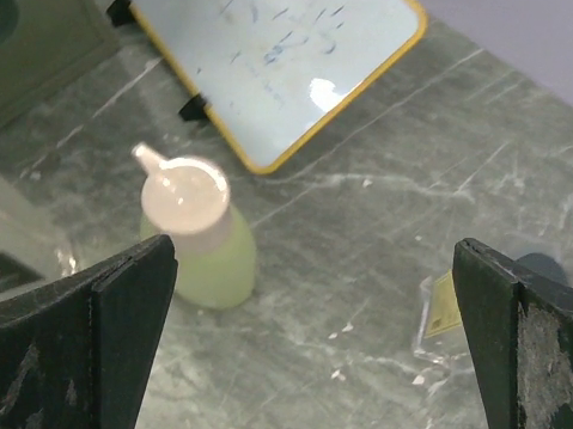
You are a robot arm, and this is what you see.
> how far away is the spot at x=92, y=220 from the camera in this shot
447 millimetres
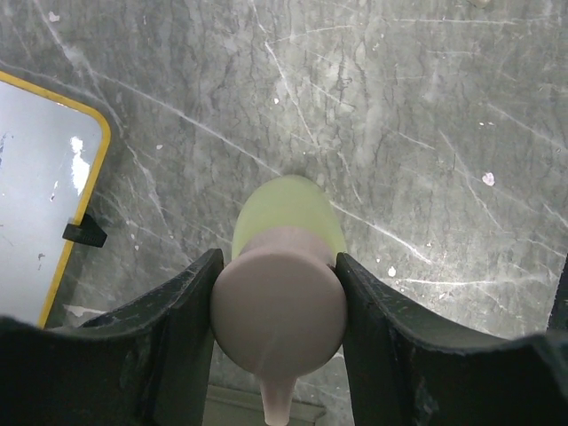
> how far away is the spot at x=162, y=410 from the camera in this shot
78 millimetres
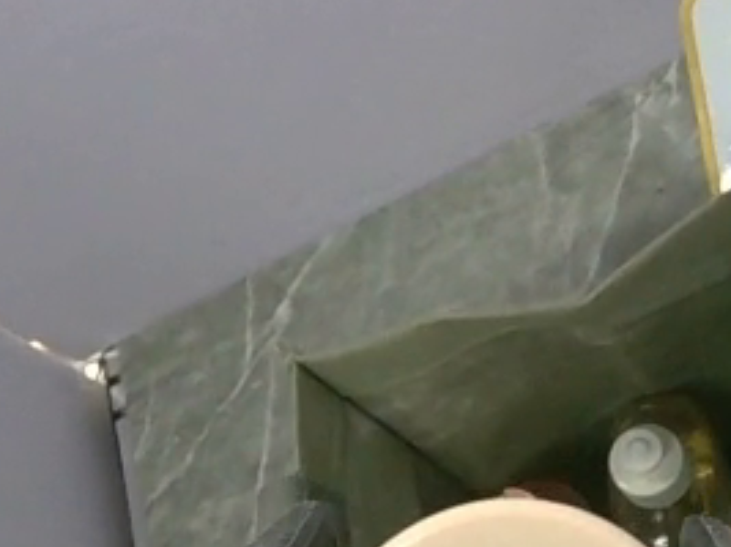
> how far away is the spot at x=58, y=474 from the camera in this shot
748 millimetres
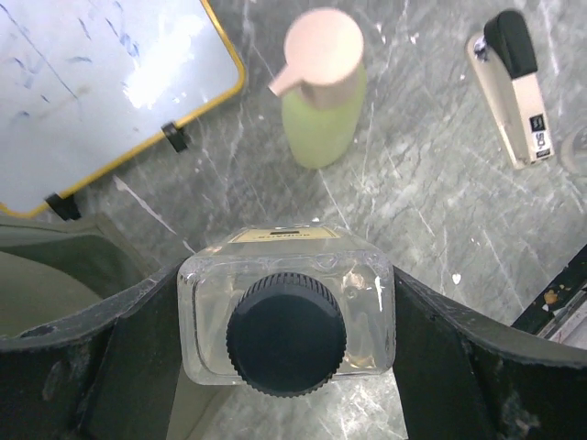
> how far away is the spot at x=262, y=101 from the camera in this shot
404 millimetres
